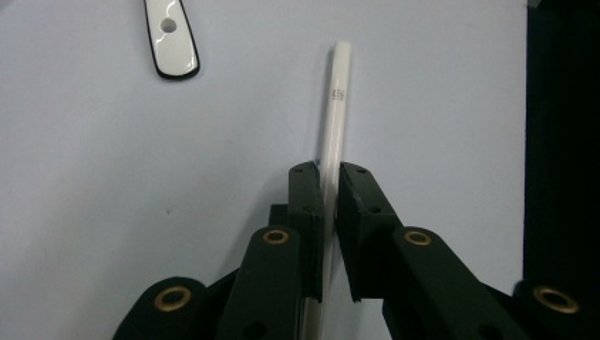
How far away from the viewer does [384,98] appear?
0.141 m

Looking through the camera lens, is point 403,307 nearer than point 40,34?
Yes

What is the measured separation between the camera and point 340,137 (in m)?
0.116

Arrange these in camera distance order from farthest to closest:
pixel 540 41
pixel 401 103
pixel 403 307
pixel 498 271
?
pixel 540 41 > pixel 401 103 > pixel 498 271 > pixel 403 307

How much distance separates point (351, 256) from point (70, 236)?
0.306ft

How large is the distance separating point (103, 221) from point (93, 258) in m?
0.012

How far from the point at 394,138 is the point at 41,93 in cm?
14.4

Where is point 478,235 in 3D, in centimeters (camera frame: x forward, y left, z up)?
(11.9, -6.9, -2.5)

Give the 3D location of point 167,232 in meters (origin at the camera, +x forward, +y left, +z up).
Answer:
(0.107, 0.046, -0.022)

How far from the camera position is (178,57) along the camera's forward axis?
13.1 cm

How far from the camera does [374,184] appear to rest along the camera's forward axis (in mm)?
88

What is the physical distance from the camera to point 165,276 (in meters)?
0.101

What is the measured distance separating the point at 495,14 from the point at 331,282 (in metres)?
0.177

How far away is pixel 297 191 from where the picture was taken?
0.279ft

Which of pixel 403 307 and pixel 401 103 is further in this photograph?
pixel 401 103

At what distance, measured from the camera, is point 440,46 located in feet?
0.519

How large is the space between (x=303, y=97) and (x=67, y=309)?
112 mm

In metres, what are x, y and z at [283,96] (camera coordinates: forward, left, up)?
(0.135, 0.007, 0.032)

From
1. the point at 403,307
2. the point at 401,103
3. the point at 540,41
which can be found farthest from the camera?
the point at 540,41

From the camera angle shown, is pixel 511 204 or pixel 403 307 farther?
pixel 511 204

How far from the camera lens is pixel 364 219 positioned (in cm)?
7.3

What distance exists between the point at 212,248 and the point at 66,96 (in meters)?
0.086

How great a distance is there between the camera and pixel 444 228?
0.390 ft
